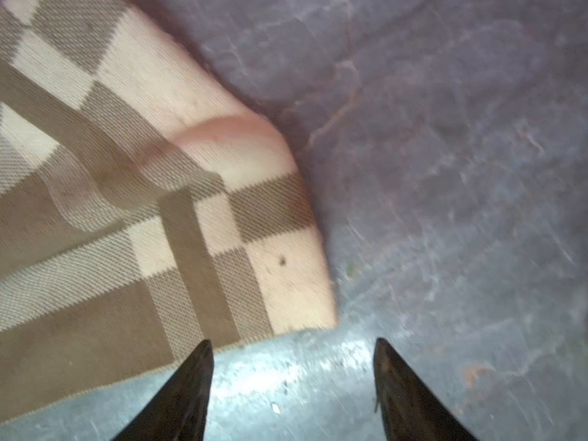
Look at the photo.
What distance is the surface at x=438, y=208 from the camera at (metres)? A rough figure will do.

0.16 metres

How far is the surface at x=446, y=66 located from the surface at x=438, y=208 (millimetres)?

82 millimetres

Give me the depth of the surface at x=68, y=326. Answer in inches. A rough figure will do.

6 inches

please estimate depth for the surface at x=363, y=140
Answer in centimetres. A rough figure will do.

16 centimetres

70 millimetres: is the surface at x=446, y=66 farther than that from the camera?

Yes

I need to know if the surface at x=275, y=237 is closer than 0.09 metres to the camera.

No

